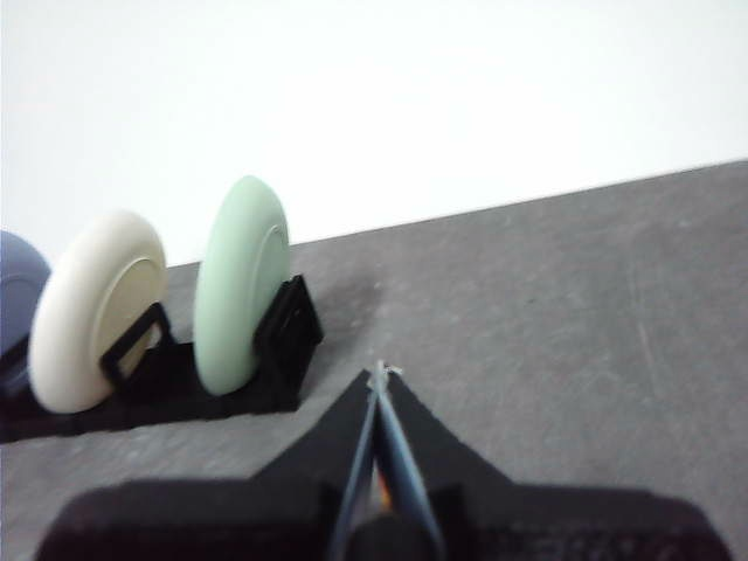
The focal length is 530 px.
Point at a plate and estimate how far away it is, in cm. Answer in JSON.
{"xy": [246, 268], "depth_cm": 40.8}
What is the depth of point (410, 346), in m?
0.511
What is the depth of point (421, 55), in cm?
69.5
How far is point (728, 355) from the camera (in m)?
0.399
